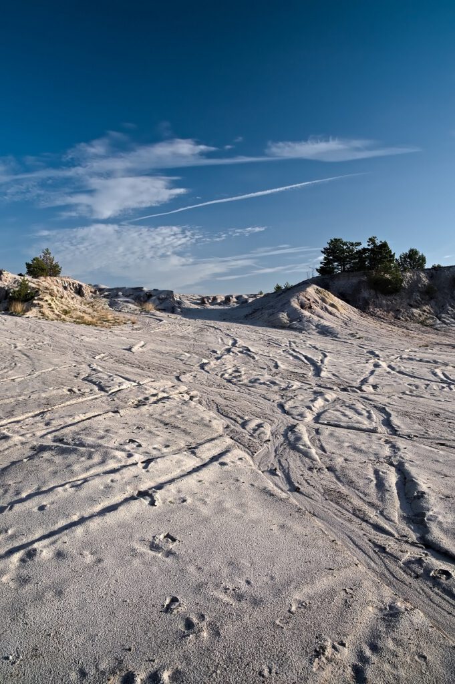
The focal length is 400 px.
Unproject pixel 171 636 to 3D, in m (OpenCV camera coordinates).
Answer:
(-0.32, 1.71, 2.29)

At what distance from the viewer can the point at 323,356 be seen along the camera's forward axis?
11.7m

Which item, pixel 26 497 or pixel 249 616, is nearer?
pixel 249 616

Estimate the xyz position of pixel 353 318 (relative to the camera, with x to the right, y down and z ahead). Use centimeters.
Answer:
(639, -121, 2016)

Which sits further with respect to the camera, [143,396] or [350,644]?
[143,396]

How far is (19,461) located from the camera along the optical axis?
14.1ft

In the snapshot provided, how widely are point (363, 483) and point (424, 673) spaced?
2128 mm

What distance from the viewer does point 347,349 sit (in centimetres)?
1313

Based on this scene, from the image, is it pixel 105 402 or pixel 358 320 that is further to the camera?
pixel 358 320

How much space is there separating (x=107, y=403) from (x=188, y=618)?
4.41 m

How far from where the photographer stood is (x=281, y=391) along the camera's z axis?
26.1 feet

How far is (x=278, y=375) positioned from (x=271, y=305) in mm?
13130

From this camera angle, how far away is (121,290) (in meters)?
29.6

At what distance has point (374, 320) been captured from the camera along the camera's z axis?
21.4 m

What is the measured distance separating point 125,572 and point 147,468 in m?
1.50

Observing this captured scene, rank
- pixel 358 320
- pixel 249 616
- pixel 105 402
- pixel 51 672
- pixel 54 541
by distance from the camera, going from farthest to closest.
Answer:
pixel 358 320 > pixel 105 402 > pixel 54 541 > pixel 249 616 > pixel 51 672

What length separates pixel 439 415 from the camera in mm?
6500

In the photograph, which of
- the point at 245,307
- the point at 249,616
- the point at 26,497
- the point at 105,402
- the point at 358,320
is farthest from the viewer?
the point at 245,307

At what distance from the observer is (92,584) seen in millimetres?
2658

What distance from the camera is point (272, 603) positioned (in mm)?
2555

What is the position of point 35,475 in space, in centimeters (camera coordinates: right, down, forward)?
(-194, 135, 399)

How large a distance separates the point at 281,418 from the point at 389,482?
233 centimetres

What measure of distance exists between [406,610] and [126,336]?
11682mm
